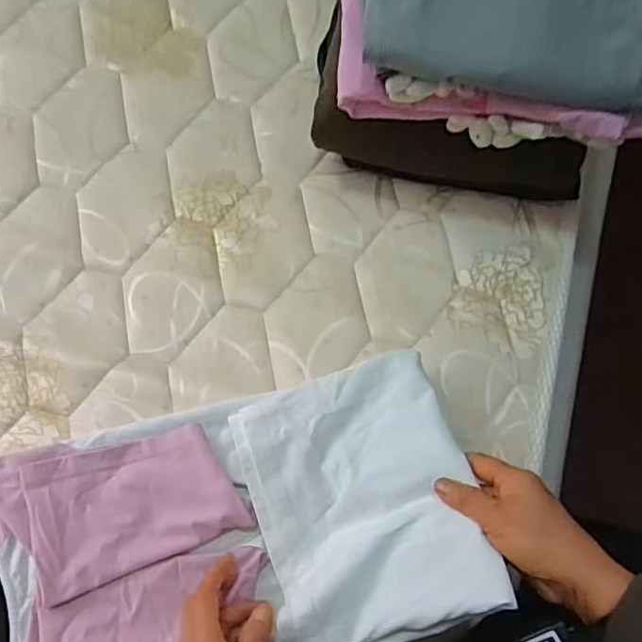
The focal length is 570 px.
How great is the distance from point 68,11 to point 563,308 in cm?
60.6

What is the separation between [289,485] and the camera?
0.45m

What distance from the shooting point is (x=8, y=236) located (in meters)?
0.56

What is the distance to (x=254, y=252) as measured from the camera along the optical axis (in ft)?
1.91

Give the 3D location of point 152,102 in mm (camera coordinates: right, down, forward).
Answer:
(-182, -219, 641)

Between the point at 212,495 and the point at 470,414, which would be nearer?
the point at 212,495

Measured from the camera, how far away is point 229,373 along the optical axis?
521 millimetres

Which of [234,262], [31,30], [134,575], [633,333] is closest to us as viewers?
[134,575]

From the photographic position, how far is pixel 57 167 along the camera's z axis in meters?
0.60

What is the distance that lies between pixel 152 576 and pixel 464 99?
1.548 ft

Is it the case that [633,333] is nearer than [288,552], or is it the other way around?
[288,552]

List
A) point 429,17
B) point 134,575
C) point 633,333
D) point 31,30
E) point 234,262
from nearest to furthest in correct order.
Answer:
point 134,575 → point 429,17 → point 234,262 → point 31,30 → point 633,333

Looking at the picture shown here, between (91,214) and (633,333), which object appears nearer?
(91,214)

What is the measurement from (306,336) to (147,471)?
0.20m

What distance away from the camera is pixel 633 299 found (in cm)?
126.0

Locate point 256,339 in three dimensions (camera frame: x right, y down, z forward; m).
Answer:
(-0.063, 0.022, 0.540)

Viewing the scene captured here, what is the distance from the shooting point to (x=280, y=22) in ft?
2.31

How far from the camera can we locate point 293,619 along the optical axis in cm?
38.9

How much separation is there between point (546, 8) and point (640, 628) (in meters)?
0.46

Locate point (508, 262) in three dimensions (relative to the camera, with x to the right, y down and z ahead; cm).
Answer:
(17.6, -4.7, 59.5)

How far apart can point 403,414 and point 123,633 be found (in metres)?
0.29

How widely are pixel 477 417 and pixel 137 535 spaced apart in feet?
1.05

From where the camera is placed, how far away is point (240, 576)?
43.2 cm
